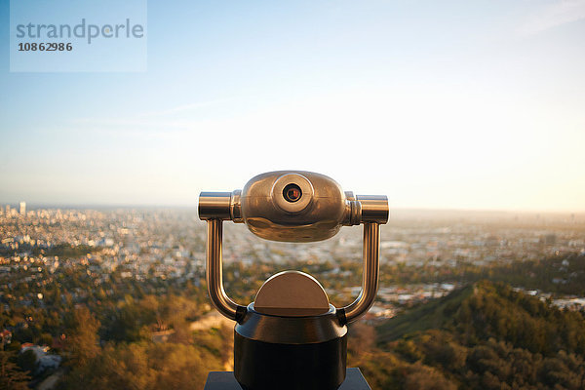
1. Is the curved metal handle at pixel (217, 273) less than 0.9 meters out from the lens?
nope
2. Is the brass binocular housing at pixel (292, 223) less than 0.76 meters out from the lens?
nope
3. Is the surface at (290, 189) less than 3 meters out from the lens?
yep
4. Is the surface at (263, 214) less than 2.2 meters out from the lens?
yep
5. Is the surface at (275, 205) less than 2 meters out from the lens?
yep
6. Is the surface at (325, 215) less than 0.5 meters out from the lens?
nope
